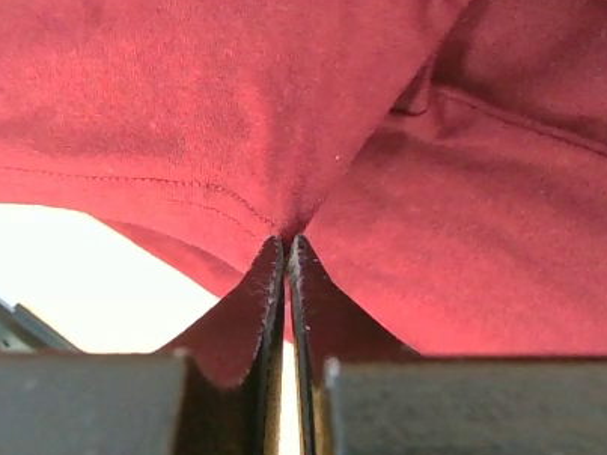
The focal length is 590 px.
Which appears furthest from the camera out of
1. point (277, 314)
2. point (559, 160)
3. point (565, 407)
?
point (559, 160)

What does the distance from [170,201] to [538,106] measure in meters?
0.103

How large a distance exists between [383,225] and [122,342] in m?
0.180

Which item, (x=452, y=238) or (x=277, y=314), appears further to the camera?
(x=452, y=238)

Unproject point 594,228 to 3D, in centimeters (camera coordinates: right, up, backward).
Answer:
(7.2, 0.0, -14.6)

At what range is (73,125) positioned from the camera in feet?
0.571

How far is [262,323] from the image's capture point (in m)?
0.092

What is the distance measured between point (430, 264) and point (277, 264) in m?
0.071

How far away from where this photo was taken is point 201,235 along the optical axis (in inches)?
6.94

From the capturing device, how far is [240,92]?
152mm

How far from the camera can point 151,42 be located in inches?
6.28

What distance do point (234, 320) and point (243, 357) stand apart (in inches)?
0.66

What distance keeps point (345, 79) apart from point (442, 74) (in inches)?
0.94

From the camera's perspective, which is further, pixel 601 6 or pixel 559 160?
pixel 559 160

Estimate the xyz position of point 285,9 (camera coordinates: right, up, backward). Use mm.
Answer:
(-5, 55, -142)

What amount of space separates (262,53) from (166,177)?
4.7cm

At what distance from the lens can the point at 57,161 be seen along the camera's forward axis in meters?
0.180

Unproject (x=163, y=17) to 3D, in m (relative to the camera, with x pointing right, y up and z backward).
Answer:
(-0.039, 0.058, -0.156)

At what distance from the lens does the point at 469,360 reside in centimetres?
3.5

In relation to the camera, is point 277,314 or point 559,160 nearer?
point 277,314

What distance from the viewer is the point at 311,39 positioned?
0.465 ft

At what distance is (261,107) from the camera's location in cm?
15.0

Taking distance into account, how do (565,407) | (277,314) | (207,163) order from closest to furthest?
1. (565,407)
2. (277,314)
3. (207,163)
